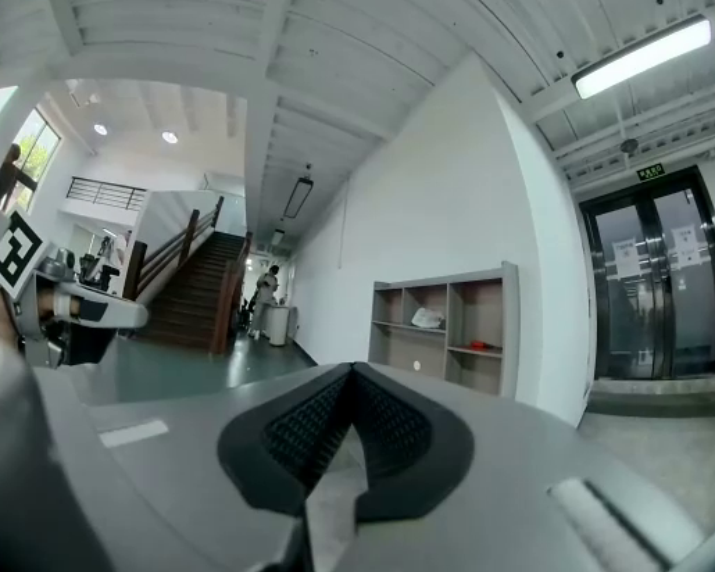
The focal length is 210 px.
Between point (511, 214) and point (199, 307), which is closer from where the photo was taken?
point (511, 214)

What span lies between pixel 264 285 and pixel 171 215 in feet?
7.56

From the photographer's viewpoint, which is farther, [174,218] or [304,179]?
[174,218]

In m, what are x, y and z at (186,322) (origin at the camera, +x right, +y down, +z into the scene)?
(-2.751, 0.655, 2.852)

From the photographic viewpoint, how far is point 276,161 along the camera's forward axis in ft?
7.59

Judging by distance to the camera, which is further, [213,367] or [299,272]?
[299,272]

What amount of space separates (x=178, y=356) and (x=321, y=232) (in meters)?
2.71

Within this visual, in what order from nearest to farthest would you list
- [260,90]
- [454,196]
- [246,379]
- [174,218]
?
1. [454,196]
2. [260,90]
3. [246,379]
4. [174,218]

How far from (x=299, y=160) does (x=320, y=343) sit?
2336 millimetres

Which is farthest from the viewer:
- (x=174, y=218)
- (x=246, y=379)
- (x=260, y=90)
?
(x=174, y=218)

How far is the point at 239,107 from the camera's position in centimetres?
250.3

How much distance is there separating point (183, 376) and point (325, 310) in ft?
5.69

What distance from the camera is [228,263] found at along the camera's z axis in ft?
8.47

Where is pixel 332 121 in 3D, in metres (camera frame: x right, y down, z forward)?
(-0.254, -1.628, 1.707)

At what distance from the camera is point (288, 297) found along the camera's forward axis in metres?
4.97

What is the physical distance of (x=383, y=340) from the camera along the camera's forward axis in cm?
141.6

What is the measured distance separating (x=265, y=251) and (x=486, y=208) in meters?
5.50

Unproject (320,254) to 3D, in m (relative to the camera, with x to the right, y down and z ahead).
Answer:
(-0.578, -0.476, 3.158)

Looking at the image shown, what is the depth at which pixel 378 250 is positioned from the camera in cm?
166.9

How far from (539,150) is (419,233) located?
1.08m

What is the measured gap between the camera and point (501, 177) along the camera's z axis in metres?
0.77

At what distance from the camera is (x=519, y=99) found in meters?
1.08

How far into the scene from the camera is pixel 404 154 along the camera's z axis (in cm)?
147.1
